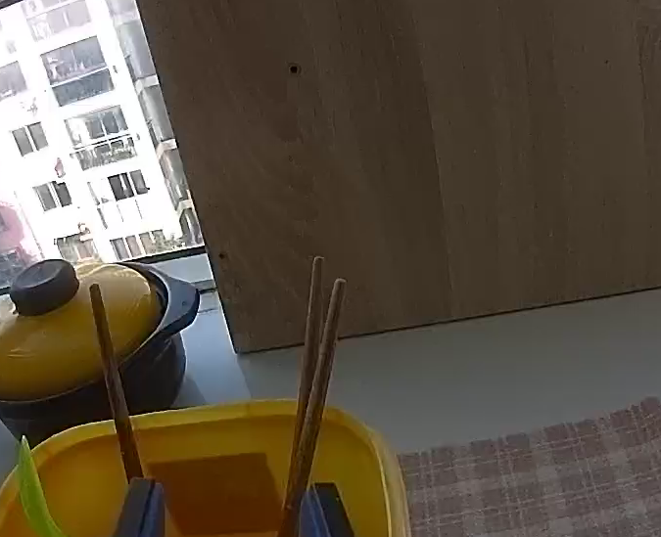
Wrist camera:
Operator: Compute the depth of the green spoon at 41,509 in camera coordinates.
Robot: 192 millimeters
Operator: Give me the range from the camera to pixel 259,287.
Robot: 446 millimeters
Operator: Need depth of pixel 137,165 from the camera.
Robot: 537 millimeters
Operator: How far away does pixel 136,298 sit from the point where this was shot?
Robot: 400 millimeters
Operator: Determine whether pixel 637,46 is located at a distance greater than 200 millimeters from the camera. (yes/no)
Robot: yes
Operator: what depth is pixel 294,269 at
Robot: 441 millimeters
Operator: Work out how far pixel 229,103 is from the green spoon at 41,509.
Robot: 290 millimeters
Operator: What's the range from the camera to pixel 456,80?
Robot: 388 millimeters
